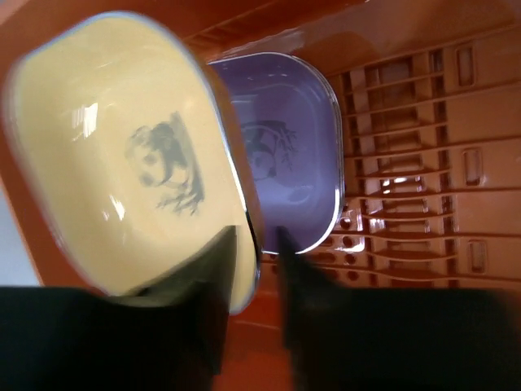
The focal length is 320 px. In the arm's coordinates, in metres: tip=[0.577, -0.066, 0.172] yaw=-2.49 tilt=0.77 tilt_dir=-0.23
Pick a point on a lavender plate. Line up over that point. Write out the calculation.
Lavender plate: pixel (285, 102)
Going straight down, the gripper lands at: (338, 181)
Offset right in the picture ≈ -0.044 m
Offset up in the picture ≈ 0.056 m
Picture right, in the arm's axes = (cos(yaw), sin(yaw)) = (cos(-2.49), sin(-2.49)) = (-0.795, -0.606)
Picture up, in the arm's axes = (-sin(yaw), cos(yaw)) = (0.606, -0.795)
Move = offset right × picture right + offset up × picture up = -0.044 × (-0.795, -0.606) + 0.056 × (0.606, -0.795) = (0.069, -0.018) m
New position = tip + move = (0.577, -0.066) + (0.069, -0.018) = (0.646, -0.084) m
Length of the move = √(0.069² + (-0.018)²) = 0.071 m
Lined up before moving (within 0.02 m)? 0.071 ≥ 0.02, so no
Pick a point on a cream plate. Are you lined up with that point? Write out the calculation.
Cream plate: pixel (125, 140)
Going straight down, the gripper lands at: (338, 181)
Offset right in the picture ≈ -0.077 m
Offset up in the picture ≈ 0.039 m
Picture right, in the arm's axes = (cos(yaw), sin(yaw)) = (cos(-2.49), sin(-2.49)) = (-0.795, -0.606)
Picture up, in the arm's axes = (-sin(yaw), cos(yaw)) = (0.606, -0.795)
Move = offset right × picture right + offset up × picture up = -0.077 × (-0.795, -0.606) + 0.039 × (0.606, -0.795) = (0.085, 0.016) m
New position = tip + move = (0.577, -0.066) + (0.085, 0.016) = (0.662, -0.050) m
Length of the move = √(0.085² + 0.016²) = 0.086 m
Lined up (within 0.02 m)? 0.086 ≥ 0.02, so no
